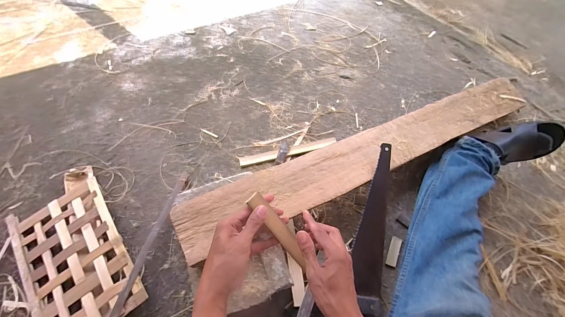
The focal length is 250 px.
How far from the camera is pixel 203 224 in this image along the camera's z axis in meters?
0.52

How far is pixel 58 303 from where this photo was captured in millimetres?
552

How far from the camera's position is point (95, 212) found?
0.63 meters

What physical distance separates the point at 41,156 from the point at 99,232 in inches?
12.90

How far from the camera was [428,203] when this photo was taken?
1.957 feet

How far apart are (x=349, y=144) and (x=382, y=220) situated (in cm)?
20.0

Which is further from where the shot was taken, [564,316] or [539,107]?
[539,107]

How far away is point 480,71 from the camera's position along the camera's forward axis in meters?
0.91

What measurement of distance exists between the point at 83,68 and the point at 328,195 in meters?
0.95

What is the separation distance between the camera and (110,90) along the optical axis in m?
0.84

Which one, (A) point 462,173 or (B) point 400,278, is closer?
(B) point 400,278

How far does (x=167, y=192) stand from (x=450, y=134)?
2.639 feet

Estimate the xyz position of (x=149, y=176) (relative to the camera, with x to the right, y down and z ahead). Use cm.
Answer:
(-38.2, 5.2, 71.4)

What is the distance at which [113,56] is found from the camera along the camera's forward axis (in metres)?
0.90

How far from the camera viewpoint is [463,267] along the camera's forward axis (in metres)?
0.48

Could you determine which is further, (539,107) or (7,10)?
(7,10)

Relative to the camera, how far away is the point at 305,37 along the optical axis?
38.62 inches

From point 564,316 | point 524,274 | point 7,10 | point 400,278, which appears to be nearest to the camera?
point 400,278

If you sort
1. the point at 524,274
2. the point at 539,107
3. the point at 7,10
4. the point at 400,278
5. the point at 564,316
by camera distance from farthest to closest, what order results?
1. the point at 7,10
2. the point at 539,107
3. the point at 524,274
4. the point at 564,316
5. the point at 400,278

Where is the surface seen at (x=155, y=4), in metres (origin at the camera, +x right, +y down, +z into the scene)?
(-0.517, -0.628, 1.016)

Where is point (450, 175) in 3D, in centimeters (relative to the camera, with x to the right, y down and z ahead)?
(42.7, 4.2, 63.2)

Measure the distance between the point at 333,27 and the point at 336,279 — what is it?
976 mm

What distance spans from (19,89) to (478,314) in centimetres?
134.0
